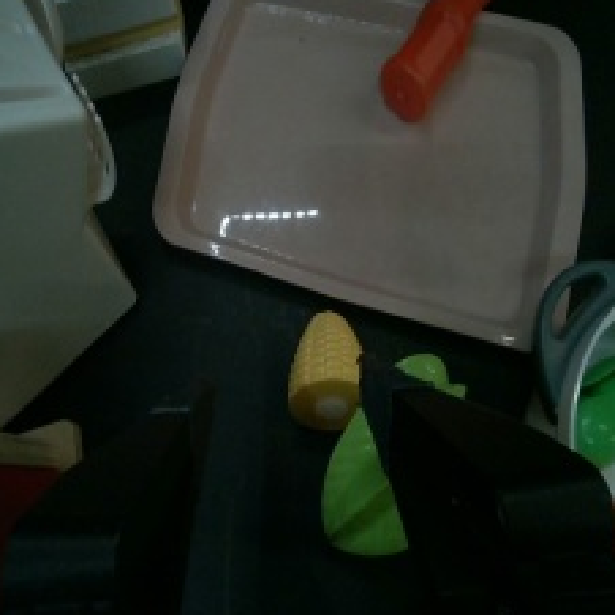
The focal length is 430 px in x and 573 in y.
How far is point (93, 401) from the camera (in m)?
0.215
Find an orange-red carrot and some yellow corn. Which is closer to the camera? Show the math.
Orange-red carrot: pixel (436, 42), depth ≈ 22.1 cm
Yellow corn: pixel (325, 374), depth ≈ 17.3 cm
Compare the depths: 17.3 < 22.1
Closer: yellow corn
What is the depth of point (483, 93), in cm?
24.2
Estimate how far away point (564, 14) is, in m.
0.253
